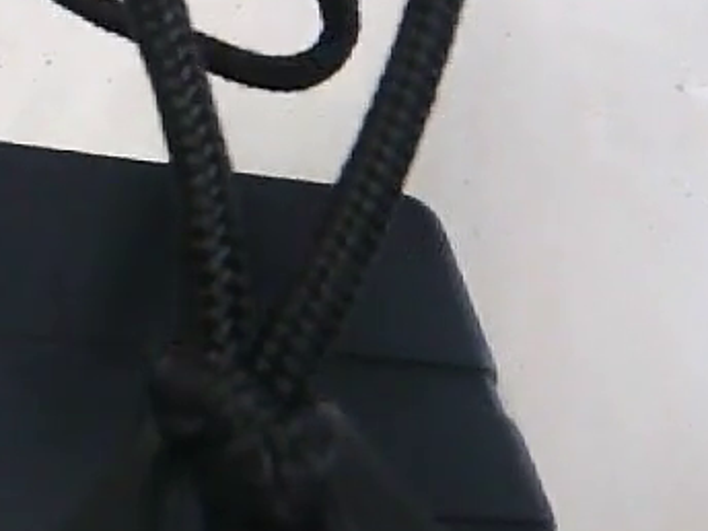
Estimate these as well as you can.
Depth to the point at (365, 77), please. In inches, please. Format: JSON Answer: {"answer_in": 17.0}
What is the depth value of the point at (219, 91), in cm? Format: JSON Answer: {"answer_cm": 38.6}
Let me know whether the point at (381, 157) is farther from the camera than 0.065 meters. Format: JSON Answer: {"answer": true}
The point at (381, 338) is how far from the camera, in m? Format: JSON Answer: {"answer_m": 0.217}
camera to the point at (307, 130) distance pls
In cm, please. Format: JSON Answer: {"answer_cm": 38.9}
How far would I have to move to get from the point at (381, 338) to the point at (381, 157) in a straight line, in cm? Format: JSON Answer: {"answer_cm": 11.3}
